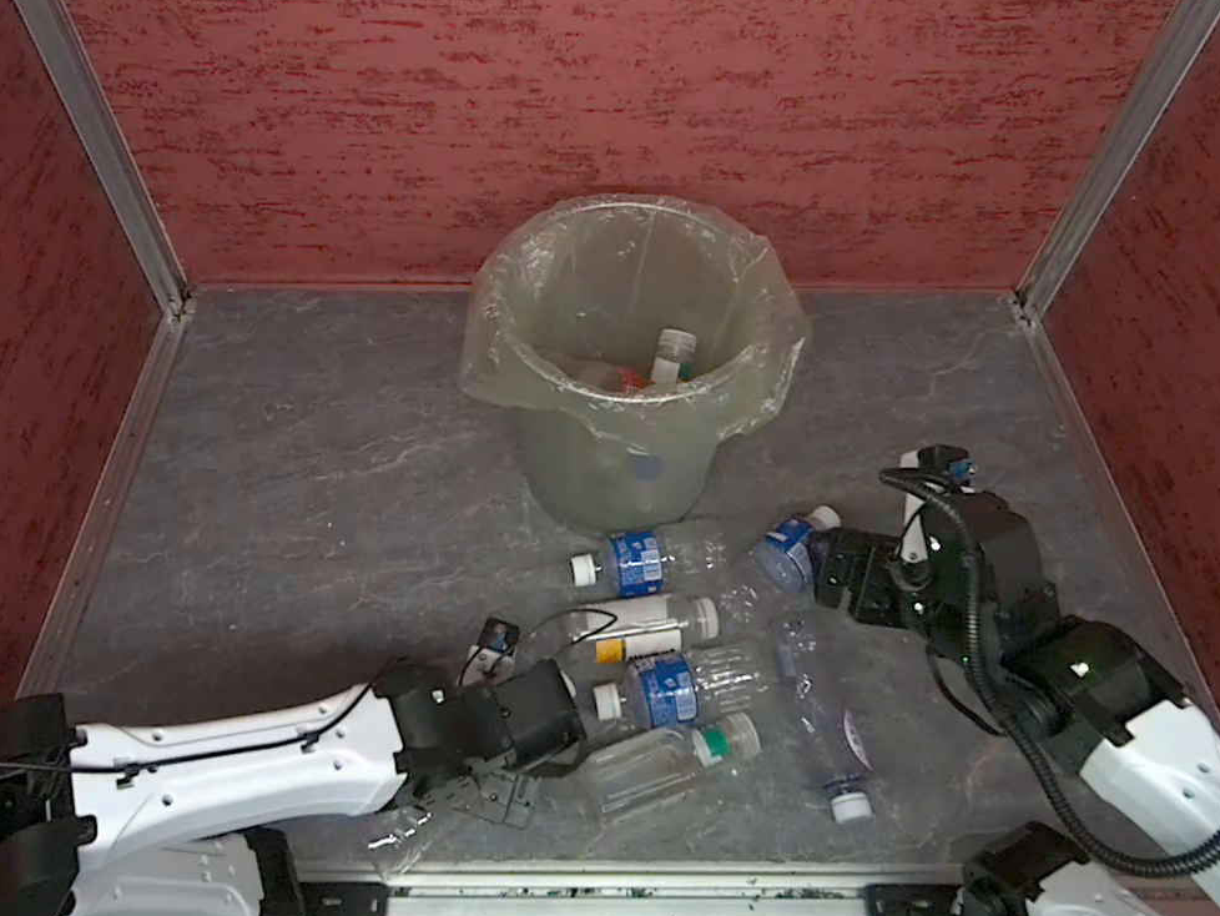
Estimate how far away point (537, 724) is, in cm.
62.3
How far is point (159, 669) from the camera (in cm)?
91.1
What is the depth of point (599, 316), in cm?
100.8
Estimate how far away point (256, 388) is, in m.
1.141
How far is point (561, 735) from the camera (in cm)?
63.2
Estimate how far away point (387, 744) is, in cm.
54.1
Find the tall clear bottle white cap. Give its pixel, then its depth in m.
(833, 708), 0.885 m
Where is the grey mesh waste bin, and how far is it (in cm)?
(628, 340), 102.1 cm
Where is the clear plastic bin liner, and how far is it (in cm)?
(645, 326), 101.0 cm
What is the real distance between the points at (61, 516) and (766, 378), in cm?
80.0
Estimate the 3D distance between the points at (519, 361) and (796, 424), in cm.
45.6
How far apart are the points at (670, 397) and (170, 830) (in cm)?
47.1
